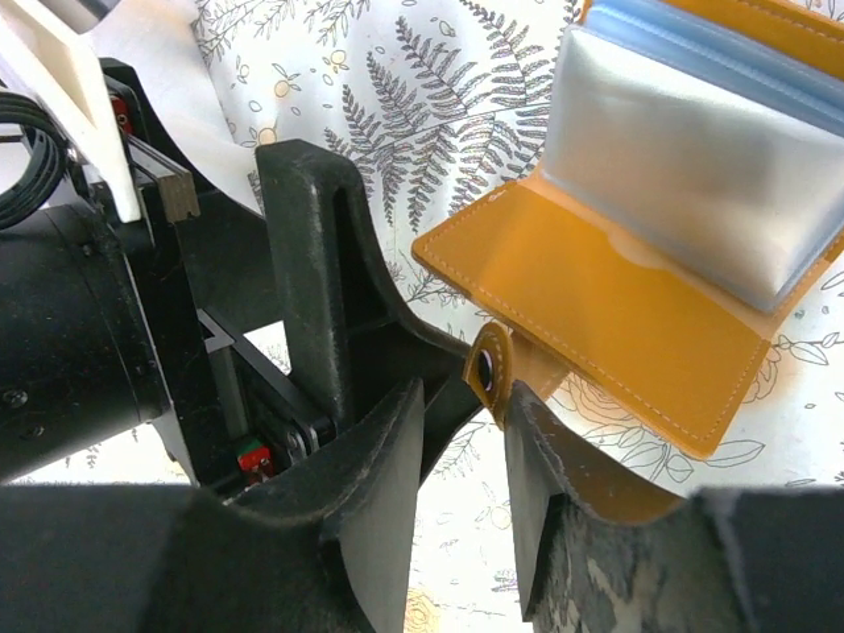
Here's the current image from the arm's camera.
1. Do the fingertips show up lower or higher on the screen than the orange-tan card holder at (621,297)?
lower
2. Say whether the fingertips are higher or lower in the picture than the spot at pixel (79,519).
higher
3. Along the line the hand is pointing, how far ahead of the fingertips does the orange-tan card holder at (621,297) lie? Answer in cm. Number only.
3.4
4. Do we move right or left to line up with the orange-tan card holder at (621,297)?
right
